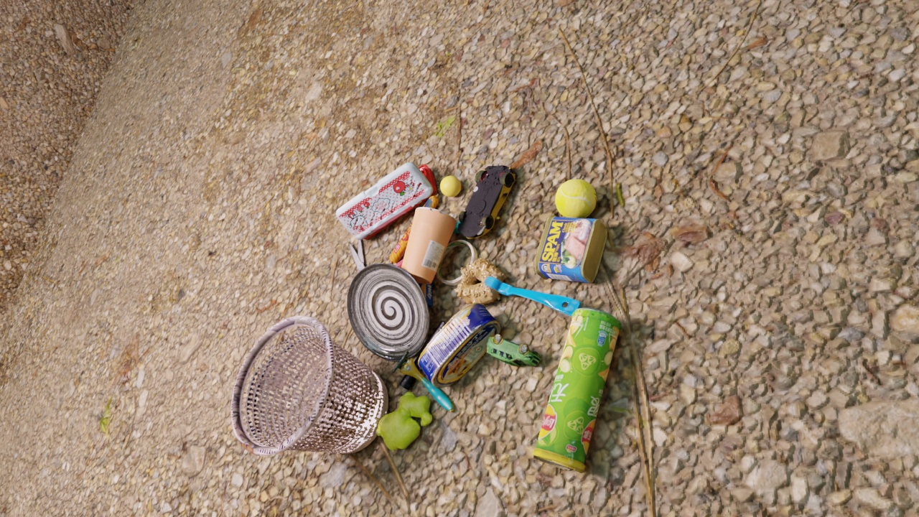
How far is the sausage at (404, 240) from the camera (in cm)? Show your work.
Edges: (437, 194), (391, 262)
True span across the line of sight ≈ 16.0 cm
Apparent span = √((437 - 391)² + (262 - 194)²) = 82 px
Focal length ≈ 660 px
Depth = focal length · true span / apparent span = 660 · 16.0 / 82 = 128.8 cm
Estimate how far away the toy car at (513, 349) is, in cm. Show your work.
Edges: (487, 342), (540, 363)
True span across the line of sight ≈ 8.8 cm
Apparent span = √((540 - 487)² + (363 - 342)²) = 57 px
Depth = focal length · true span / apparent span = 660 · 8.8 / 57 = 101.9 cm
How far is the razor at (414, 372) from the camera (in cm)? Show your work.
Edges: (398, 363), (454, 408)
True span across the line of sight ≈ 11.9 cm
Apparent span = √((454 - 398)² + (408 - 363)²) = 72 px
Depth = focal length · true span / apparent span = 660 · 11.9 / 72 = 109.1 cm
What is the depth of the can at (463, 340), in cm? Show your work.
Edges: (489, 312), (426, 376)
True span across the line of sight ≈ 14.5 cm
Apparent span = √((489 - 426)² + (376 - 312)²) = 90 px
Depth = focal length · true span / apparent span = 660 · 14.5 / 90 = 106.3 cm
